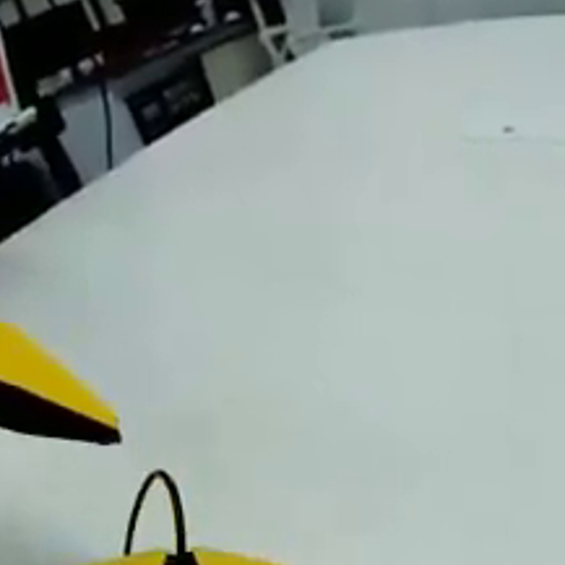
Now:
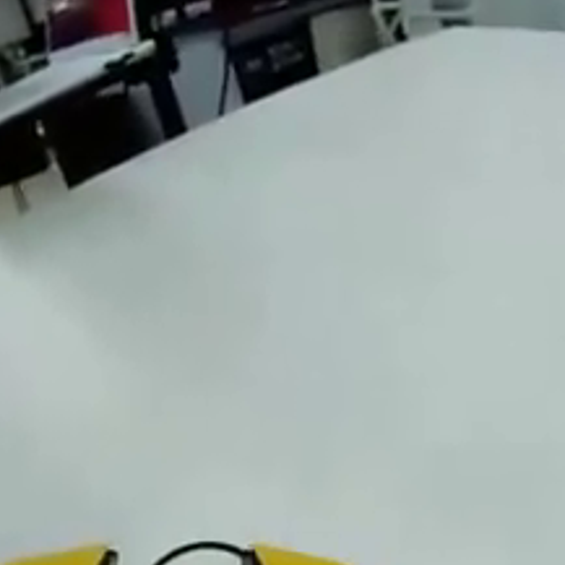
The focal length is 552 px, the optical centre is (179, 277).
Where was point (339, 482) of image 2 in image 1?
[231, 499]
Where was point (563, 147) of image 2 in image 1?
[440, 139]
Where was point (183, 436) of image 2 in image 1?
[87, 479]
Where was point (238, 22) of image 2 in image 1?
[130, 70]
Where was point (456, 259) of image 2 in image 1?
[334, 269]
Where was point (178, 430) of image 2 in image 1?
[82, 475]
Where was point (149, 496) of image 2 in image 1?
[62, 538]
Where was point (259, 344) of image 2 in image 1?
[150, 384]
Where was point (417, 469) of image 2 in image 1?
[304, 475]
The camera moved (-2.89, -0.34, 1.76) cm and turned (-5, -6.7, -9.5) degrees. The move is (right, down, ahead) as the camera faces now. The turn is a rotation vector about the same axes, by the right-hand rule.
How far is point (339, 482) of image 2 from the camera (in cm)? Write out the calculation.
Same point in image 1: (231, 499)
Lens distortion: too large to triangulate
Estimated depth ≈ 19.0 cm
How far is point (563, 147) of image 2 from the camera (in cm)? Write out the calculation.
Same point in image 1: (440, 139)
Lens distortion: too large to triangulate
Estimated depth ≈ 37.2 cm
